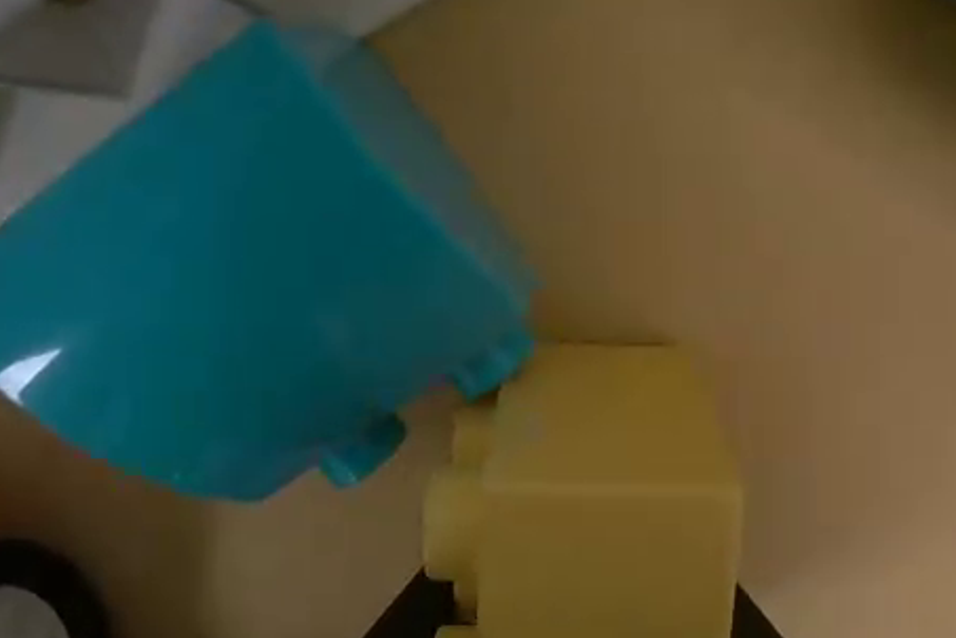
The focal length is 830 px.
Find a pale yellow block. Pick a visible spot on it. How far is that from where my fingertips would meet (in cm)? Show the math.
Where the fingertips would meet: at (568, 596), depth ~ 9.5 cm
Pale yellow block: at (610, 480), depth ~ 6.0 cm
Forward = object depth - fingertip depth = 6.0 - 9.5 = -3.5 cm
Right of the fingertips ~ 0.3 cm
Down from the fingertips ~ -2.1 cm
Distance = sqrt(forward**2 + right**2 + down**2) = sqrt((-3.5)**2 + 0.3**2 + (-2.1)**2) = 4.1 cm
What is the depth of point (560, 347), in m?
0.090
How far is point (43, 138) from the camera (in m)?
0.082
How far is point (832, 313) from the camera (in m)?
0.090
